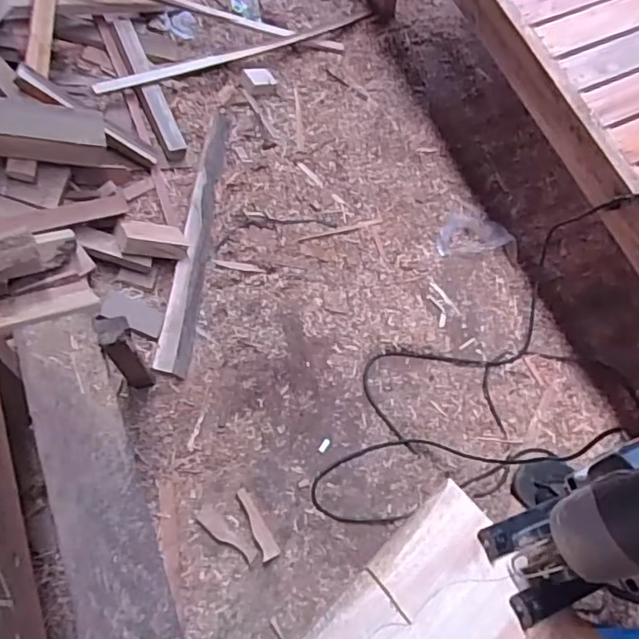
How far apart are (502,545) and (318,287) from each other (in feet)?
2.840

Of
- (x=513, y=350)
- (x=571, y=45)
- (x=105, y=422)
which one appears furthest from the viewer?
(x=513, y=350)

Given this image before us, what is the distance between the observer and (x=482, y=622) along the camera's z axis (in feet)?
1.258

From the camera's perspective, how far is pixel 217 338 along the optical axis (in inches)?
45.36

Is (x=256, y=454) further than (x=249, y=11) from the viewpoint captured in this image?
No

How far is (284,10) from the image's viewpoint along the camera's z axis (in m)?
1.477

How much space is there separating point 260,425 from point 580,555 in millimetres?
825

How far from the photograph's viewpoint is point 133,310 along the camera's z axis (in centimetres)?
106.8

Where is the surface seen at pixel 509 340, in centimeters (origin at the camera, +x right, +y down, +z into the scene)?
(39.7, 4.4, 122.2)

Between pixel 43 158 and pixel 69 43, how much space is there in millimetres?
362

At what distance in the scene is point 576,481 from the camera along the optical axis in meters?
0.362

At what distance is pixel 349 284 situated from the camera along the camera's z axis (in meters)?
1.244

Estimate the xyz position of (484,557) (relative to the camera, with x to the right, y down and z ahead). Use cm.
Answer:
(11.5, 16.6, 40.6)

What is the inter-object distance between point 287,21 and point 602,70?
782 millimetres

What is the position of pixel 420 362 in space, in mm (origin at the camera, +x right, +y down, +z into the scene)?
(207, 88, 1196)

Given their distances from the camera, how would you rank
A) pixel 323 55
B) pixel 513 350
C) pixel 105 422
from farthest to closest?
pixel 323 55 > pixel 513 350 > pixel 105 422

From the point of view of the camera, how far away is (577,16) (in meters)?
1.053

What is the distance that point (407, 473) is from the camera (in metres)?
1.110

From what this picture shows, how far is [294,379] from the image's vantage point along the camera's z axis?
45.61 inches

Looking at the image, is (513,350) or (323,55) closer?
(513,350)

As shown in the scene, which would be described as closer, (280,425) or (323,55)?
(280,425)

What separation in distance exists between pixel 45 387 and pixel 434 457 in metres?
0.699

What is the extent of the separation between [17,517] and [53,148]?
2.344 ft
